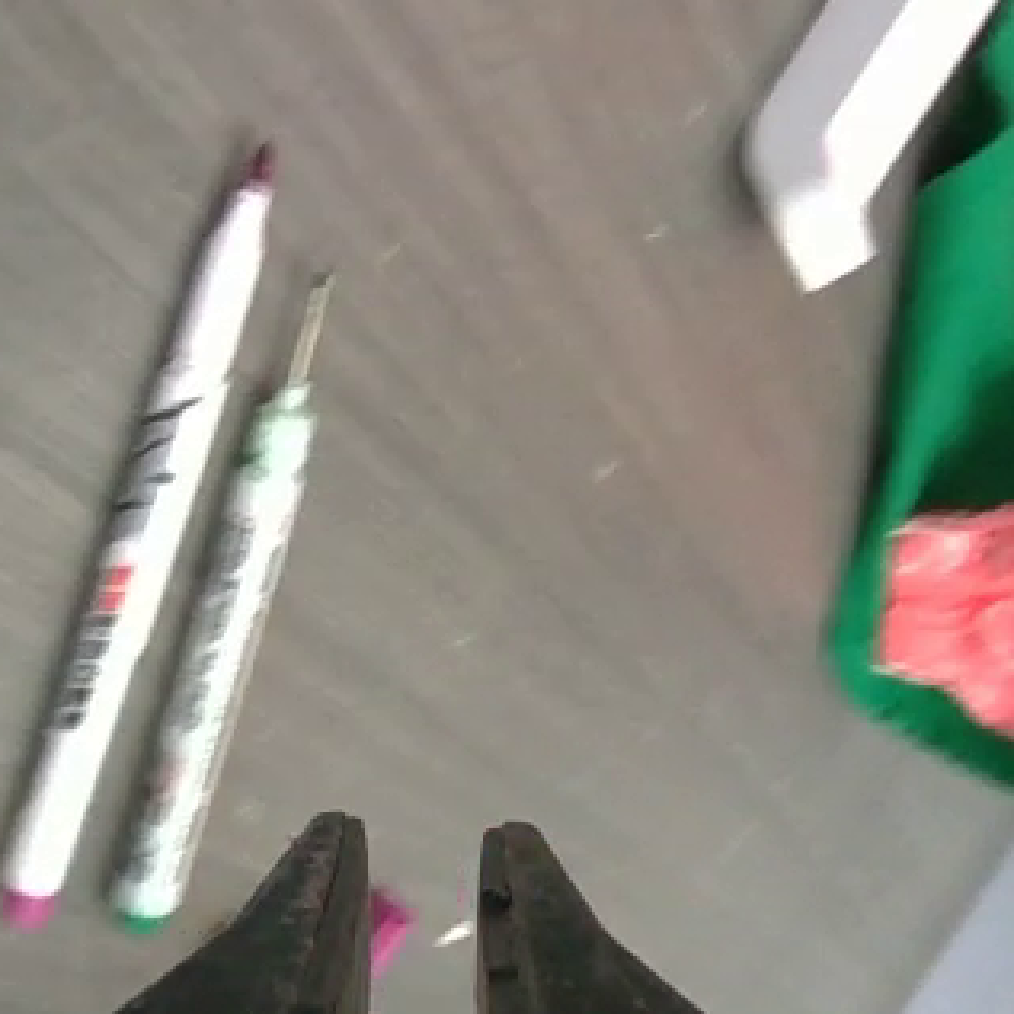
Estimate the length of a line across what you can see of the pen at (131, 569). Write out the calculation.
Physical span ≈ 13.4 cm
Endpoints: (17, 921), (268, 148)
Span in the image = √((268 - 17)² + (921 - 148)²) = 813 px
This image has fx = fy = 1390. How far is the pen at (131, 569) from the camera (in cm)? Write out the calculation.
Distance = focal length · physical span / span in the image = 1390 · 13.4 / 813 = 22.9 cm
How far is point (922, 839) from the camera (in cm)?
65.7
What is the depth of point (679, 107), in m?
0.277
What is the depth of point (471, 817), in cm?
34.8
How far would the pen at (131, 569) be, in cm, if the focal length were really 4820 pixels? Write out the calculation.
Distance = focal length · physical span / span in the image = 4820 · 13.4 / 813 = 79.4 cm
